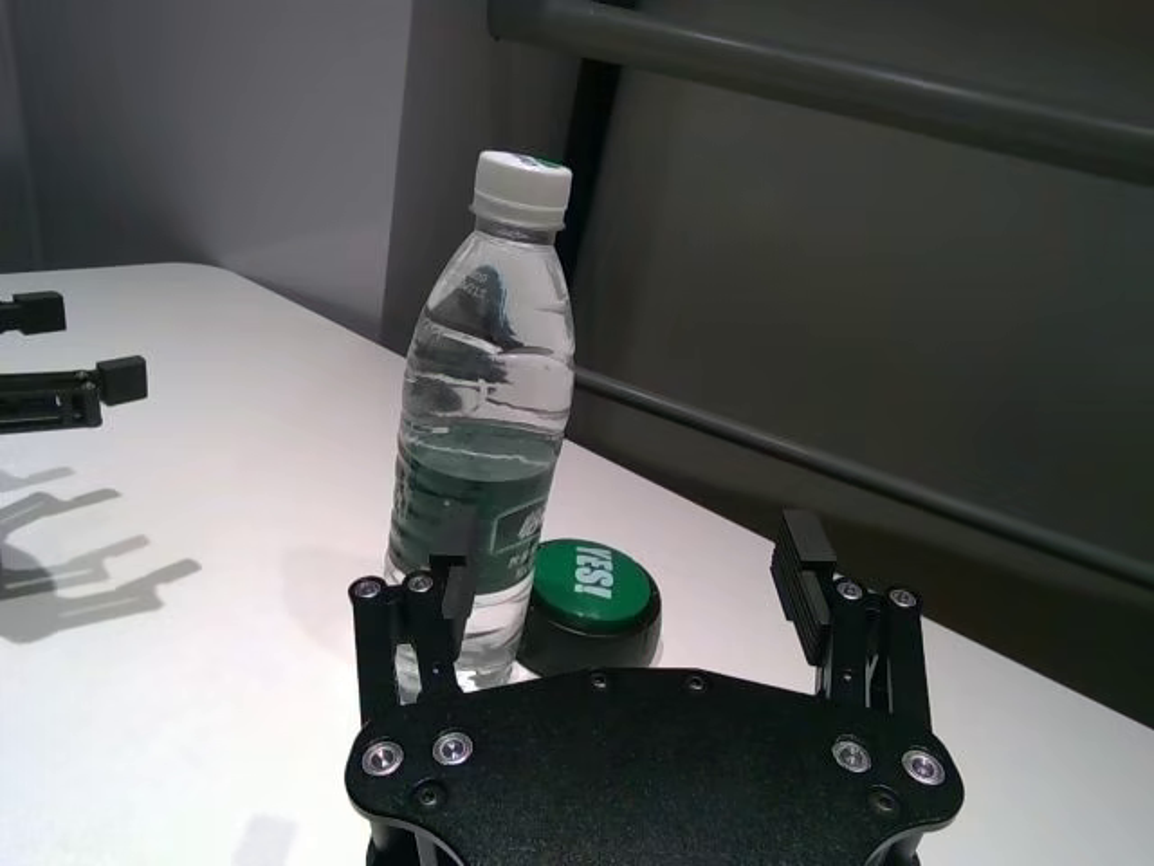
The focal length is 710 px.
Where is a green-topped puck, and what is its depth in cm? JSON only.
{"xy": [595, 605], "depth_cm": 31.2}
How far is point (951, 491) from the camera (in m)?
0.713
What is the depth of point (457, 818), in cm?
9.3
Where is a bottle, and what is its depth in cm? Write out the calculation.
Position in the image: (487, 397)
Endpoints: (402, 408), (562, 431)
Span in pixels = √((562 − 402)² + (431 − 408)²) = 162 px
Real span ≈ 5.2 cm
Distance from the camera = focal length × real span ÷ span in pixels = 710 × 5.2 ÷ 162 = 22.8 cm
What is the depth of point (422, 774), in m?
0.098
